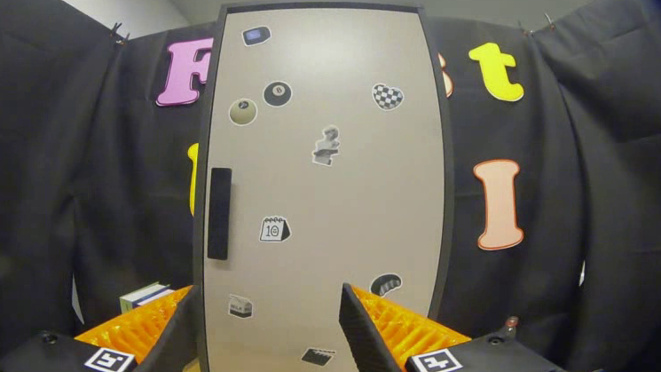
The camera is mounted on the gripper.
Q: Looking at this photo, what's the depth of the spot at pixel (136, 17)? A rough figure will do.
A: Looks like 1.43 m.
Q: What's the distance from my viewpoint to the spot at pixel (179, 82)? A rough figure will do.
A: Looks like 0.91 m.
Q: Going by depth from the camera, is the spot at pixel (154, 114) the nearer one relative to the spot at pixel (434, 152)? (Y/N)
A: N
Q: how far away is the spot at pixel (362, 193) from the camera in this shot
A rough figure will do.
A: That's 0.41 m.
